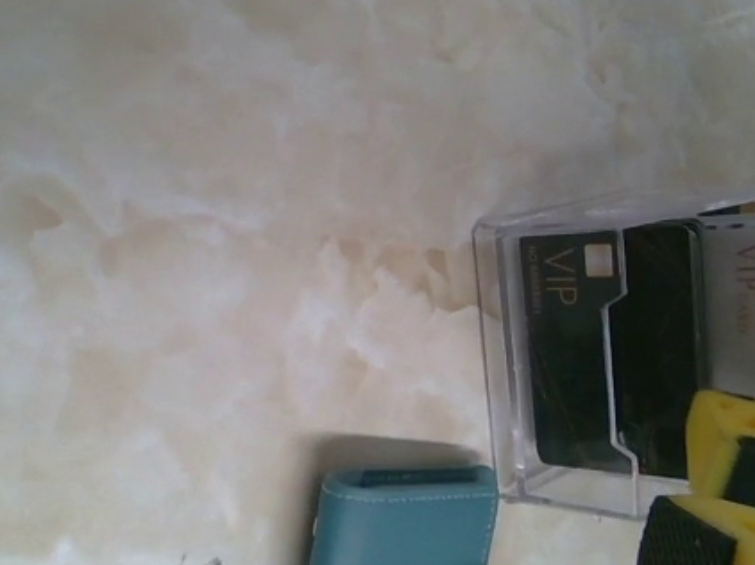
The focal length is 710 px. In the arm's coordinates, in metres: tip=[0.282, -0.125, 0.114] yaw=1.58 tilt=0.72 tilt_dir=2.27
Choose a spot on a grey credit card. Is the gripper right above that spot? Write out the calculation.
Grey credit card: pixel (746, 249)
Spot straight below the gripper: (70, 395)
Error right in the image ≈ 0.207 m
Error up in the image ≈ 0.039 m
Image right, in the arm's axes = (cos(yaw), sin(yaw)) = (cos(1.58), sin(1.58)) = (-0.009, 1.000)
Image up, in the arm's axes = (-sin(yaw), cos(yaw)) = (-1.000, -0.009)
Move = error right · image right + error up · image up = 0.207 · (-0.009, 1.000) + 0.039 · (-1.000, -0.009) = (-0.041, 0.207) m
New position = tip + move = (0.282, -0.125) + (-0.041, 0.207) = (0.241, 0.082) m
Distance to move = √((-0.041)² + 0.207²) = 0.211 m
Lined up (within 0.02 m)? 0.211 ≥ 0.02, so no
